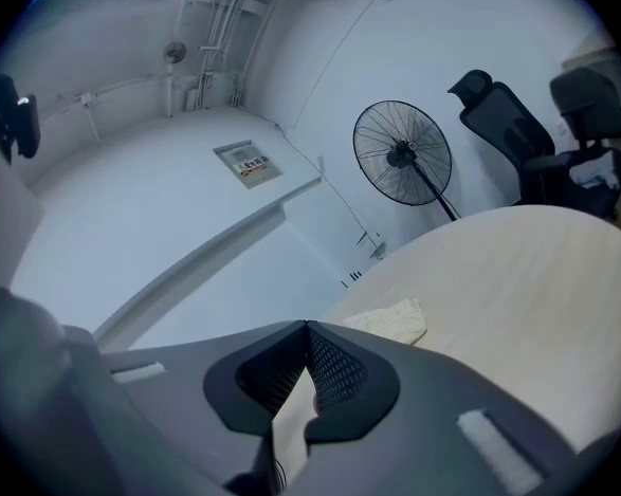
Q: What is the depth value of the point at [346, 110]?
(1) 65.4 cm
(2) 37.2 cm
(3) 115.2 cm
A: 3
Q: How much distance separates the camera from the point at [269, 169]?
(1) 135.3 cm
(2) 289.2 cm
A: 1
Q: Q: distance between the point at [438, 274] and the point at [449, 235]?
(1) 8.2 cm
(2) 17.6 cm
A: 2
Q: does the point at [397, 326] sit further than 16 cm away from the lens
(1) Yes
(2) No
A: 1
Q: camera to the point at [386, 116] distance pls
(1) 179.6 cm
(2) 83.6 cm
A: 2
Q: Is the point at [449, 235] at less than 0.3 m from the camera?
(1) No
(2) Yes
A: 1
